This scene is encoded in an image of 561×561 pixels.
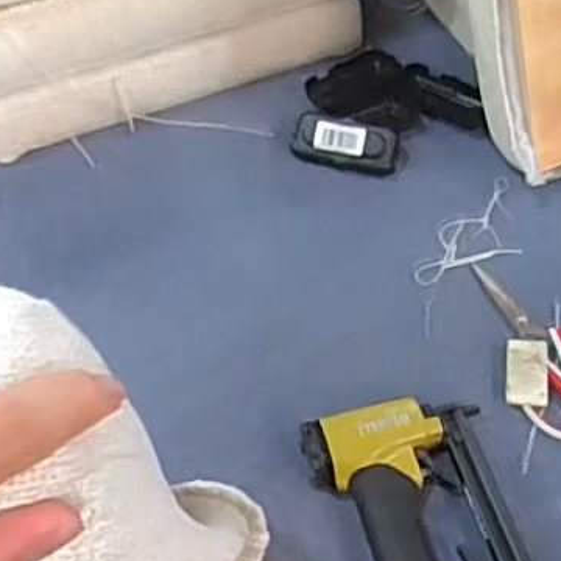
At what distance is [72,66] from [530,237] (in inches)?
19.11

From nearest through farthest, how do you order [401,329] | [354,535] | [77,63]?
[354,535]
[401,329]
[77,63]

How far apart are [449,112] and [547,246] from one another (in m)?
0.203

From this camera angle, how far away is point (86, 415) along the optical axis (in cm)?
24.9

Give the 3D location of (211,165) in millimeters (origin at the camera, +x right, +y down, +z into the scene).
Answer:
(-70, -119, 914)

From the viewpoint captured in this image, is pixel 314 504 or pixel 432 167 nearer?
pixel 314 504

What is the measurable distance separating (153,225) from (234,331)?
15.4cm

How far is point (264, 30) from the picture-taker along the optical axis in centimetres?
93.8

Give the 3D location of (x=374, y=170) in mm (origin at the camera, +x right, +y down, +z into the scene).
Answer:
(98, -114, 897)

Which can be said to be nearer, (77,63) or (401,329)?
(401,329)

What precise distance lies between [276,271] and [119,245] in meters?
0.154

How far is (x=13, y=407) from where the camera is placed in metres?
0.232

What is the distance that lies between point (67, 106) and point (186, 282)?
0.791ft

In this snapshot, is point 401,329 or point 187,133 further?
point 187,133

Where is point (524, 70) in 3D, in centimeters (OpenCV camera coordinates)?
(23.0, -19.8, 79.6)

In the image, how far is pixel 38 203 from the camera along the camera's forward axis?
896 mm

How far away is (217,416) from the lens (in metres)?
0.744

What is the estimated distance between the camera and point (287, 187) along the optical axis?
886mm

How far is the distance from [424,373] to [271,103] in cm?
36.9

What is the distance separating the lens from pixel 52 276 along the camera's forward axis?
0.826 meters

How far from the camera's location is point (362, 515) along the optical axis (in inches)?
26.09

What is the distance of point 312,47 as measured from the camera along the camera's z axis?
0.983m

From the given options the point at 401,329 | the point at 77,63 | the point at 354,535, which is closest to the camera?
the point at 354,535
